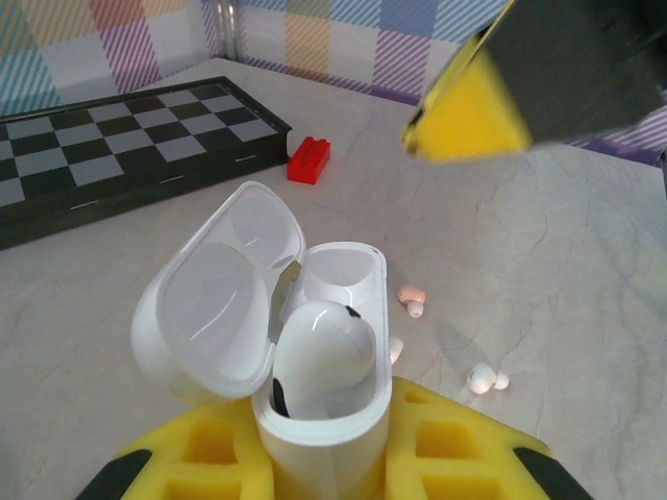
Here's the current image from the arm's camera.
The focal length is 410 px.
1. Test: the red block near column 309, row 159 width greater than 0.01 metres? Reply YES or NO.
YES.
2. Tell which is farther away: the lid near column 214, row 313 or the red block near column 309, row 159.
The red block.
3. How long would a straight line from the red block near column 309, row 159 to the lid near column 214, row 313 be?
396 millimetres.
